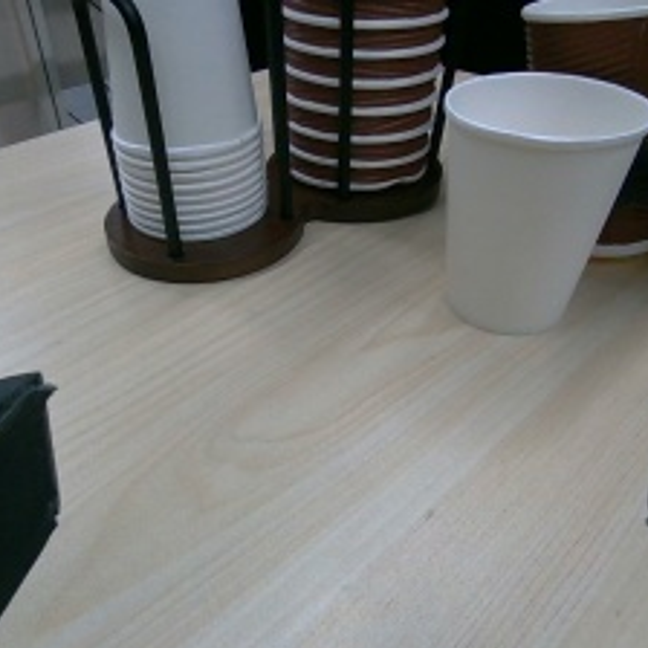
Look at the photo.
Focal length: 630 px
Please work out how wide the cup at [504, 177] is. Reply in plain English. Measured across, the cup at [504, 177] comes to 6.1 cm.
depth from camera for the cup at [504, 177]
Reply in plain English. Along the camera's viewing axis, the cup at [504, 177] is 22.4 cm out.
